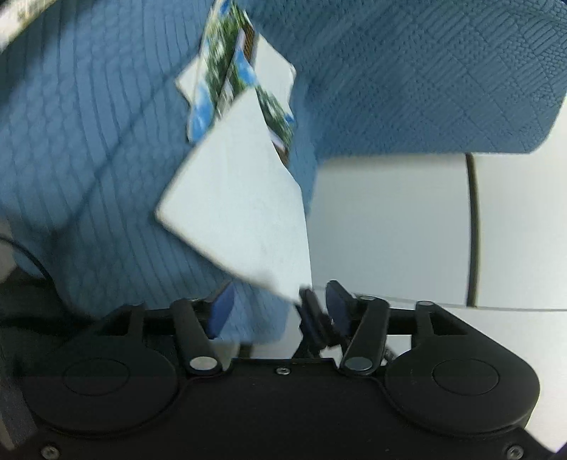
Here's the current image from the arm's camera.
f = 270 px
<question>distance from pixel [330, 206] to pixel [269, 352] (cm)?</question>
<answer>35 centimetres</answer>
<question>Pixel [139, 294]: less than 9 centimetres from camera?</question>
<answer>no</answer>
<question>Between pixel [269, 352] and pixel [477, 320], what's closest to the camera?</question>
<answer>pixel [477, 320]</answer>
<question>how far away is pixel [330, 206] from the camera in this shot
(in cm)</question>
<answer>60 centimetres</answer>
